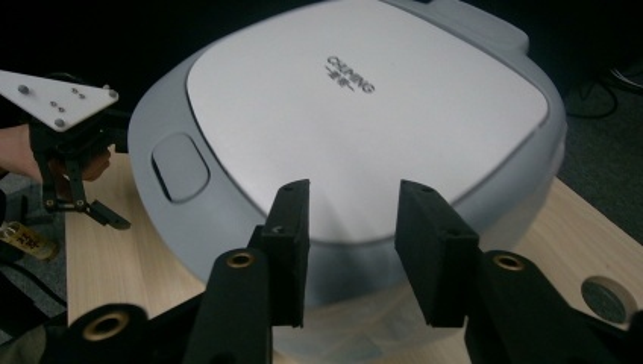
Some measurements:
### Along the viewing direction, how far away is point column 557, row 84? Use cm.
141.9 centimeters.

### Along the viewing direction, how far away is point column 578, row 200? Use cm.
40.2 centimeters.

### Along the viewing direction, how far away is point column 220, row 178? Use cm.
13.8 centimeters.

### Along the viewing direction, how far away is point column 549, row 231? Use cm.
38.0 centimeters.

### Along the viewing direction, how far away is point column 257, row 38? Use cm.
20.6 centimeters.

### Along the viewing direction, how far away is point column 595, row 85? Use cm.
146.4 centimeters.

